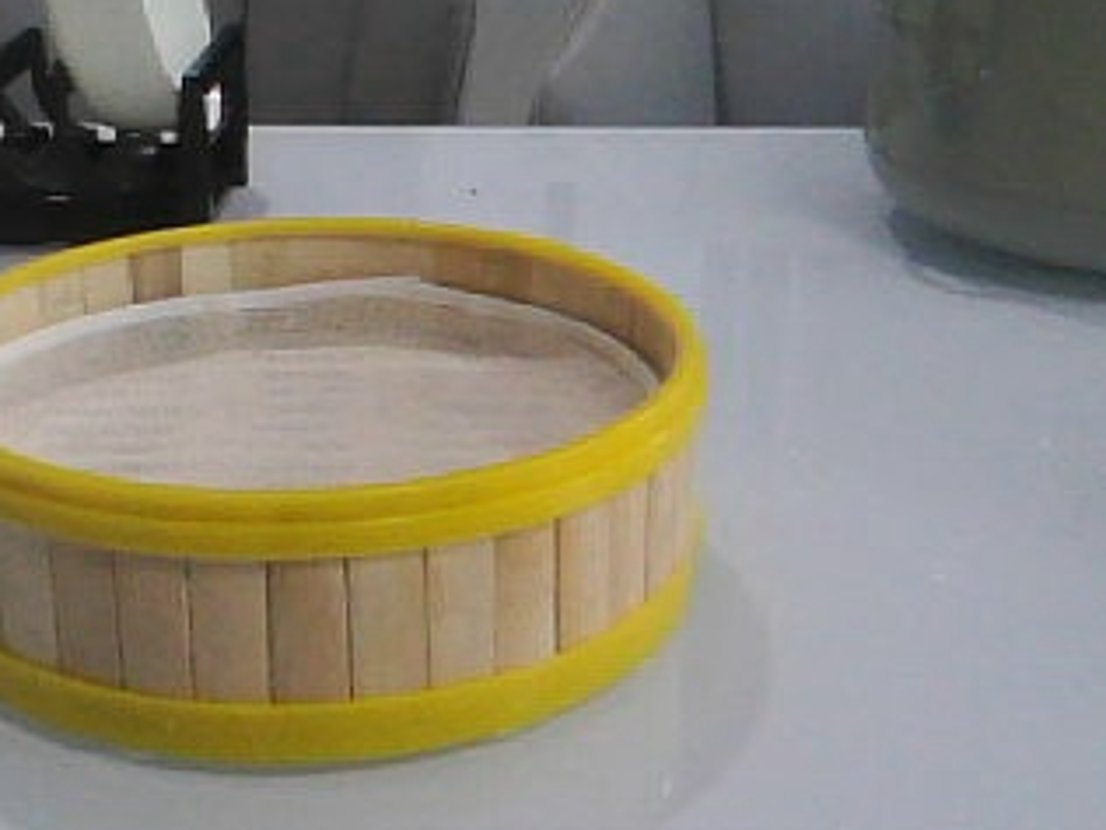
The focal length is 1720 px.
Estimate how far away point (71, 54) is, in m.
0.733
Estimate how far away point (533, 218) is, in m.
0.827
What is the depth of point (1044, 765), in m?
0.406
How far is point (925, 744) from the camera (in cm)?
41.4
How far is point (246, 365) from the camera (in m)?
0.557
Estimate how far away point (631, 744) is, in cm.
41.6
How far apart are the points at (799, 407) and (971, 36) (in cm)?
19.4
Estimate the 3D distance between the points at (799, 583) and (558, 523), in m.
0.115
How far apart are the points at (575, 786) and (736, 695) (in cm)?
5.7
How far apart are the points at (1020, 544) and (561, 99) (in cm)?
57.2
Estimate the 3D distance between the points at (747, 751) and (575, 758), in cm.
4.1
